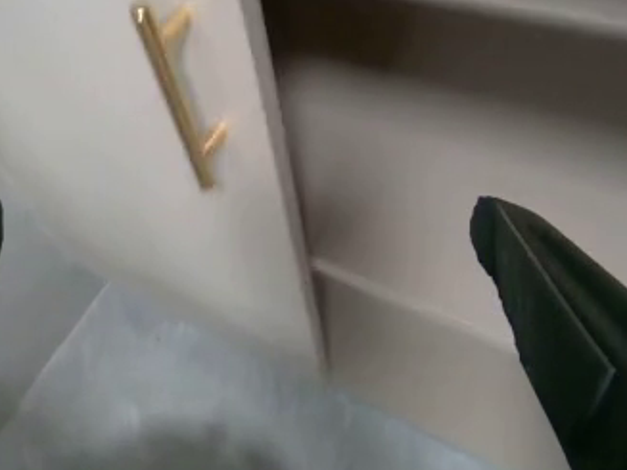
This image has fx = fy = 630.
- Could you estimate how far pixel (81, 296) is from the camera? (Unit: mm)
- Roughly 966mm.
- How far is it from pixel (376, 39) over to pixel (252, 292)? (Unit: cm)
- Roughly 27.9cm.
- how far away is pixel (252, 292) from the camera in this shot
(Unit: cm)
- Roughly 65.1cm.
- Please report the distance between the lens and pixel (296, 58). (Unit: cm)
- Roughly 63.9cm.
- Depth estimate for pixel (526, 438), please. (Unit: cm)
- Roughly 74.5cm.
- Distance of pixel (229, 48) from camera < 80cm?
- Yes.
